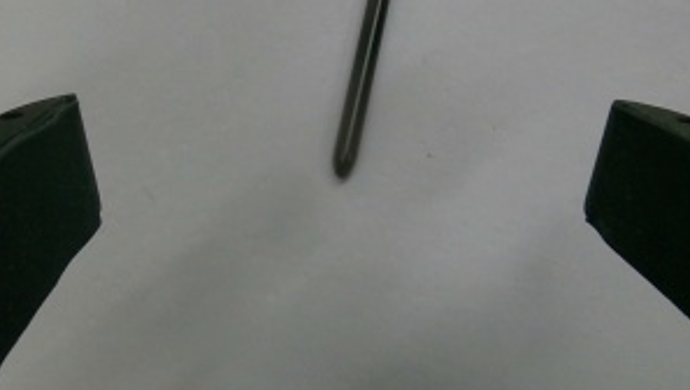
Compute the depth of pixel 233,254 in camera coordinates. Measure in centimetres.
14.8 cm
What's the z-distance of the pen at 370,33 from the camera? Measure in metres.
0.164 m
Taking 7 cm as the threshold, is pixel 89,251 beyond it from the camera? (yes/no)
yes
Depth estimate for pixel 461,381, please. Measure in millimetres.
146 mm
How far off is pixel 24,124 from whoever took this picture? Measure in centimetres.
7.2 cm
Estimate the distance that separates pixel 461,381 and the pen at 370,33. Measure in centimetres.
10.9 cm
